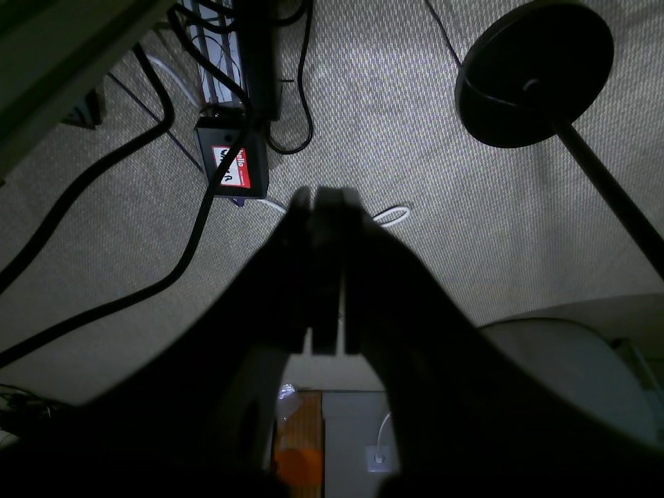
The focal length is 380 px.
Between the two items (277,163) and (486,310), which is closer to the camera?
(277,163)

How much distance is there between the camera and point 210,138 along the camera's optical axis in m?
0.56

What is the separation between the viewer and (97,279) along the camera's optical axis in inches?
37.59

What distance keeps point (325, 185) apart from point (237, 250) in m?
0.28

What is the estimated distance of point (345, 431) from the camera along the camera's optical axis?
1.48 metres

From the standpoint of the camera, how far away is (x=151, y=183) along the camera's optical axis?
72.4 cm

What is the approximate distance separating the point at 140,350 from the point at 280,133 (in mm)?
973

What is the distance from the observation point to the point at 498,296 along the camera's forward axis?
1.03 m

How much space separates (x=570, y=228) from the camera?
0.83 m

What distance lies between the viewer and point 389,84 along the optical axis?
0.58 meters

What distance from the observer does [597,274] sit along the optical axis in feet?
3.17

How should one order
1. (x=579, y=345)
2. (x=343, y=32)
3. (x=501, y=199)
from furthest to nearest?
1. (x=579, y=345)
2. (x=501, y=199)
3. (x=343, y=32)

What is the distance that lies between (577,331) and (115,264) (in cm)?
129.5

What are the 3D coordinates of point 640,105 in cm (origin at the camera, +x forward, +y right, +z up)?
(61.3, 50.3, 23.4)

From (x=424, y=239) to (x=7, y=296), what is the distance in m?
1.09

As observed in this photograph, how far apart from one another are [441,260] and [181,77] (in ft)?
2.17

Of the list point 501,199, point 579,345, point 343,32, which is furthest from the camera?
point 579,345

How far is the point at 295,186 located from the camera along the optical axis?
0.73 meters

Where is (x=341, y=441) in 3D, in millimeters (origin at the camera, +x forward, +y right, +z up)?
(1451, 37, -738)

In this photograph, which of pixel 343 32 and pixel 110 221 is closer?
pixel 343 32

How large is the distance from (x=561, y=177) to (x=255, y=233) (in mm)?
627

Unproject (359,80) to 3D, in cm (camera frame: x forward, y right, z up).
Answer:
(58.0, 4.1, 25.7)

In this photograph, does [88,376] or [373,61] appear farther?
[88,376]
